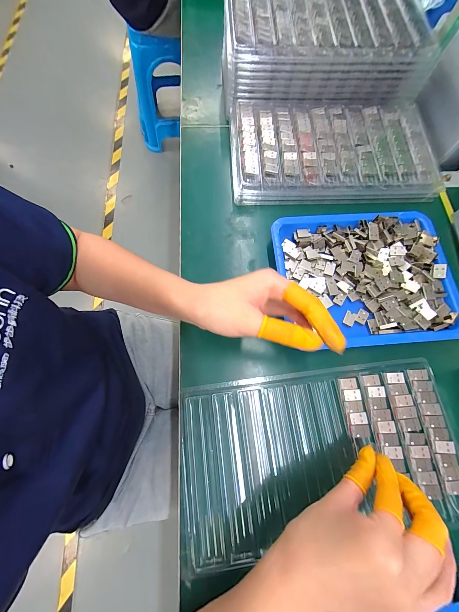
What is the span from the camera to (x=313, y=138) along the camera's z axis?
36.4cm

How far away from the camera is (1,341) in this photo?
194mm

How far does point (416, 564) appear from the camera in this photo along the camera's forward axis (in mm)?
160

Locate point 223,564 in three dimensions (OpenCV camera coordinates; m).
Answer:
(-0.006, 0.237, 0.227)

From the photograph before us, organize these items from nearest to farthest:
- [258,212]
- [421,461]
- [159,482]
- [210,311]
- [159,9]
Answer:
[210,311], [421,461], [258,212], [159,482], [159,9]

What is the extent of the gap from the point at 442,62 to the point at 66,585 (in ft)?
5.281

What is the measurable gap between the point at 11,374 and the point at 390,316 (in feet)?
1.262

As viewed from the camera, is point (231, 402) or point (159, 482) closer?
point (231, 402)

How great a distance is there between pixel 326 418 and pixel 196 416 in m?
0.143

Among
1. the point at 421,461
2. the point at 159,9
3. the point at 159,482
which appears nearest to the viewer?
the point at 421,461

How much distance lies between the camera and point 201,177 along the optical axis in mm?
394

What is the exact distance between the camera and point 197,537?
0.237 metres

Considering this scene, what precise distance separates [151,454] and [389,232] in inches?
19.13

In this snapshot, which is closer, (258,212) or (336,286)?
(336,286)

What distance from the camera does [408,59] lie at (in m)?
0.348

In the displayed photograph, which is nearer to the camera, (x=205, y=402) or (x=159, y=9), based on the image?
(x=205, y=402)

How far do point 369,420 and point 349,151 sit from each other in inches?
14.25

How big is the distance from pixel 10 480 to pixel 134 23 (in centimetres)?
144.2

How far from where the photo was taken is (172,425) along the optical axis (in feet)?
1.519

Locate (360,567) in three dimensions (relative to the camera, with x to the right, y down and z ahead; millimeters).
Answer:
(84, 167, 158)

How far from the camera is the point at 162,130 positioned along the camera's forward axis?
50.18 inches

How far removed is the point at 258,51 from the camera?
0.330 m

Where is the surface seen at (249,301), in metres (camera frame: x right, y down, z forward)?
(0.017, -0.004, 0.206)
